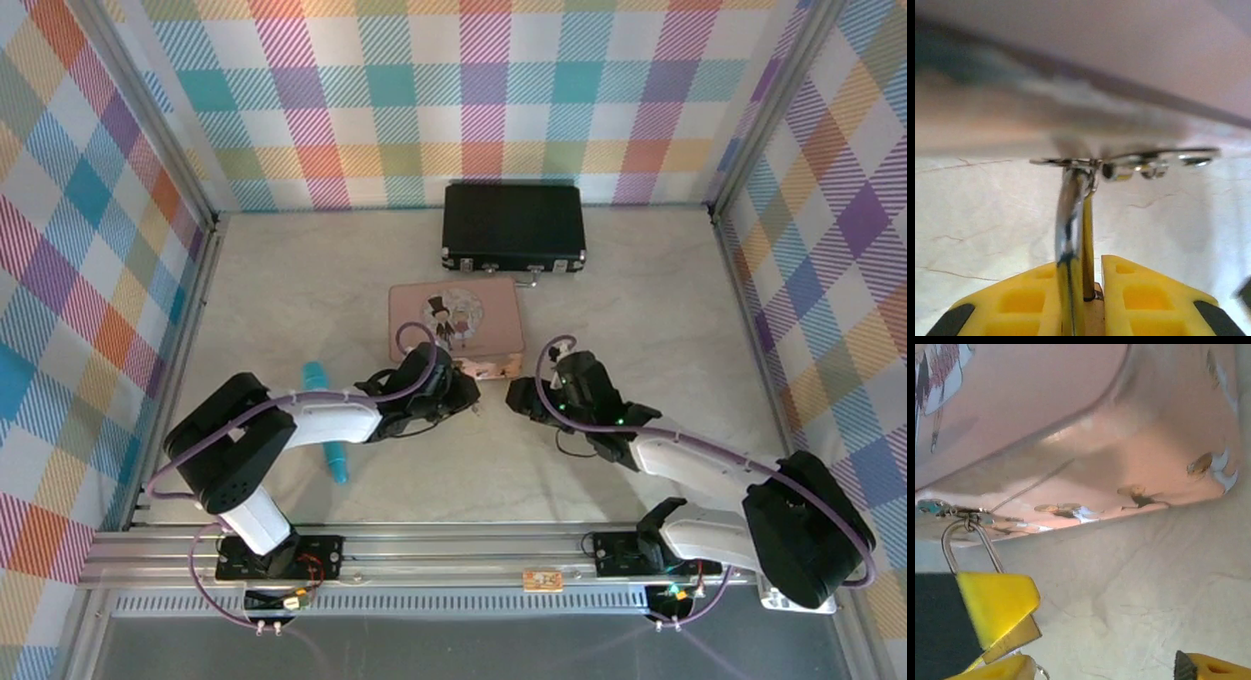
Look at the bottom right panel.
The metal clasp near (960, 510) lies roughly 0.127 m from the fingertips.
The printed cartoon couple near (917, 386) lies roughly 0.189 m from the fingertips.
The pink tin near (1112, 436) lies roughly 0.069 m from the fingertips.
